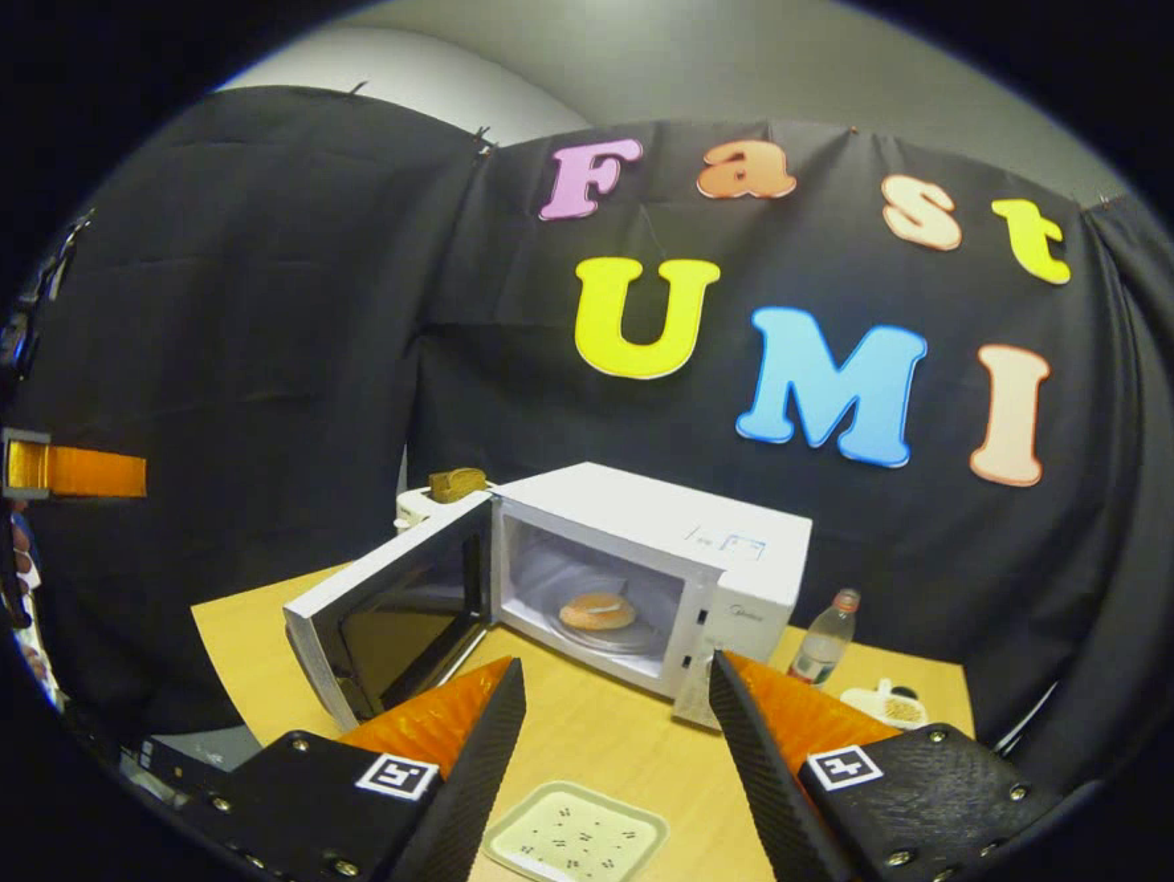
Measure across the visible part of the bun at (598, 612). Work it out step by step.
True size ≈ 10.3 cm
Edges: (559, 612), (634, 612)
Size in the image = 634 − 559 = 75 px
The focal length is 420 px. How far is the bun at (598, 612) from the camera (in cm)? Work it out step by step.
Depth = focal length × true size / size in the image = 420 × 10.3 / 75 = 57.7 cm
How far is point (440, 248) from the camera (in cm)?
103.6
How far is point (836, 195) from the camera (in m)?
0.609
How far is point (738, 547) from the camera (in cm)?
47.2
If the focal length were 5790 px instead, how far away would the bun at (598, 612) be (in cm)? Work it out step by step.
Depth = focal length × true size / size in the image = 5790 × 10.3 / 75 = 795.2 cm
